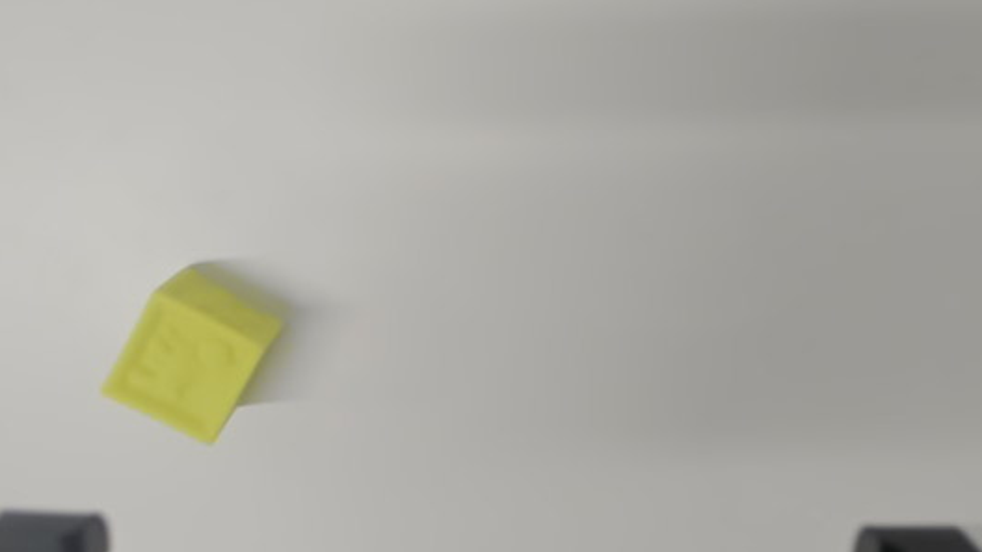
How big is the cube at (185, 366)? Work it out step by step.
Actual span ≈ 6.9 cm
Opposite edges: (156, 417), (229, 290)
Span in pixels = √((229 − 156)² + (417 − 290)²) = 146 px
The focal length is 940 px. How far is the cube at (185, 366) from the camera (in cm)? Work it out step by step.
Depth = focal length × actual span ÷ span in pixels = 940 × 6.9 ÷ 146 = 44.4 cm
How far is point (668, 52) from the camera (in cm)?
45.1
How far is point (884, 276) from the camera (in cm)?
47.8
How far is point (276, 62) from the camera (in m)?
0.443
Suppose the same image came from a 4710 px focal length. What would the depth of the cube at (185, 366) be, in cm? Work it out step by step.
Depth = focal length × actual span ÷ span in pixels = 4710 × 6.9 ÷ 146 = 222.6 cm
